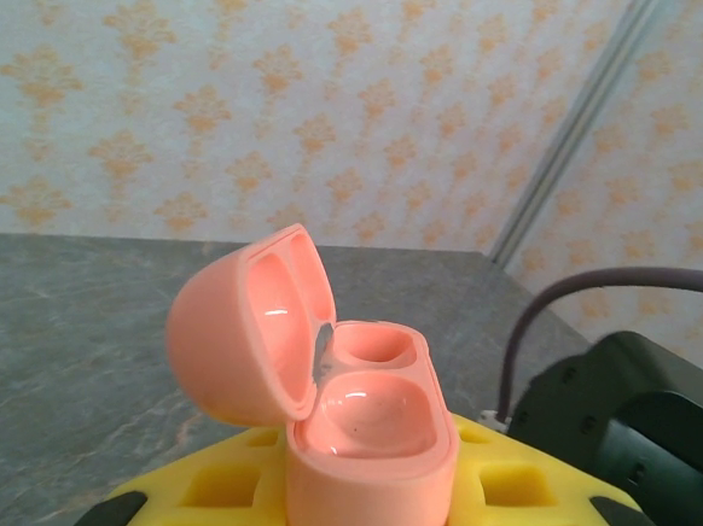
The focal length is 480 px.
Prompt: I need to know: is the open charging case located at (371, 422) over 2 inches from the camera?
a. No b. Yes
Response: b

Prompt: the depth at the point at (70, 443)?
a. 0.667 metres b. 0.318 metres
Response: b

